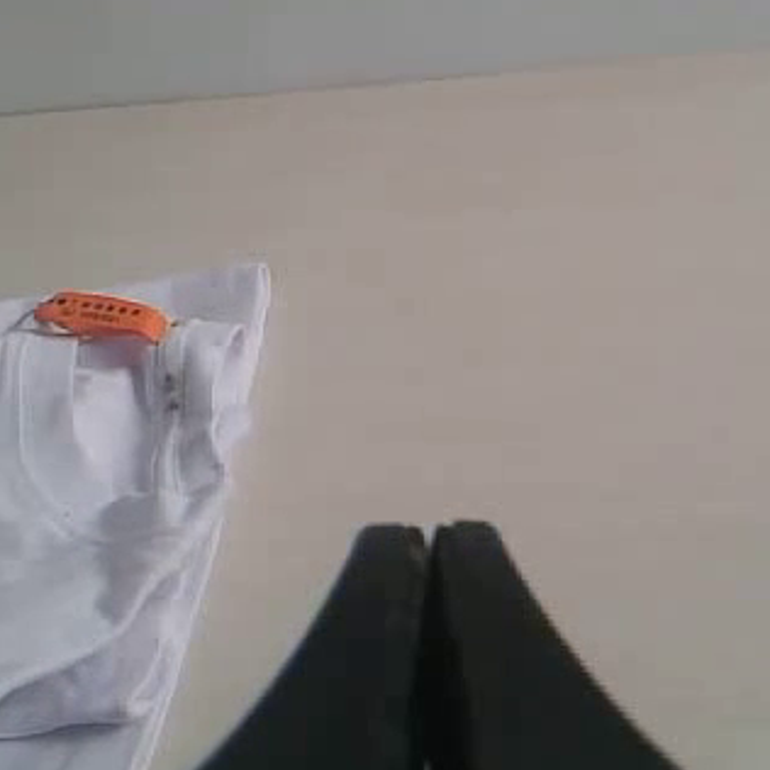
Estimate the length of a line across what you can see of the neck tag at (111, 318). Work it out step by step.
Physical span ≈ 5.4 cm
Edges: (35, 311), (173, 324)
Span in pixels = √((173 − 35)² + (324 − 311)²) = 139 px
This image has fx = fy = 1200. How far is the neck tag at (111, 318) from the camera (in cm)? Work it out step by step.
Distance from the camera = focal length × physical span ÷ span in pixels = 1200 × 5.4 ÷ 139 = 46.6 cm
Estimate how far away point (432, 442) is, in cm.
41.9
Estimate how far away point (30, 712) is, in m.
0.331
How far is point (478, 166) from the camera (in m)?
0.588
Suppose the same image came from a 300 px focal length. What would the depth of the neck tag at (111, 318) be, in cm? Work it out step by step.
Distance from the camera = focal length × physical span ÷ span in pixels = 300 × 5.4 ÷ 139 = 11.7 cm
